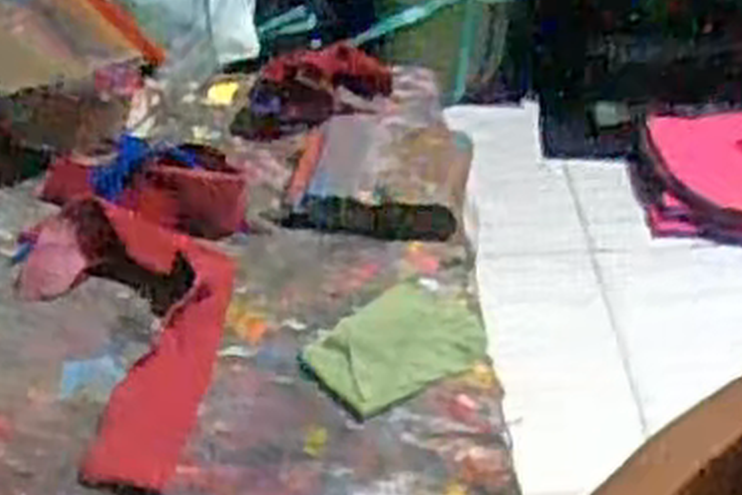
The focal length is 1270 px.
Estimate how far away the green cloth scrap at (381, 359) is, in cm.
63.6
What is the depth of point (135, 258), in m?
0.633
